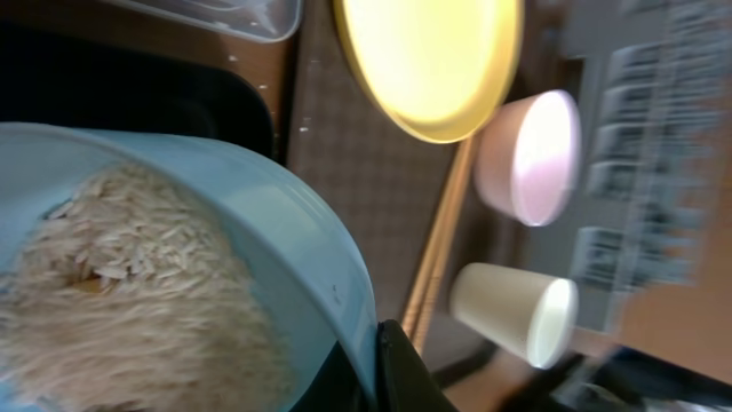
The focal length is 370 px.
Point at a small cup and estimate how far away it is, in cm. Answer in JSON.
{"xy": [527, 158], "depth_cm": 38.0}
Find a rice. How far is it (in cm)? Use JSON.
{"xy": [161, 345], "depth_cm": 10.4}
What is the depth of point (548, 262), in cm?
42.3
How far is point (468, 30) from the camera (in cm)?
30.0
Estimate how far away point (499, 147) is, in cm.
30.7
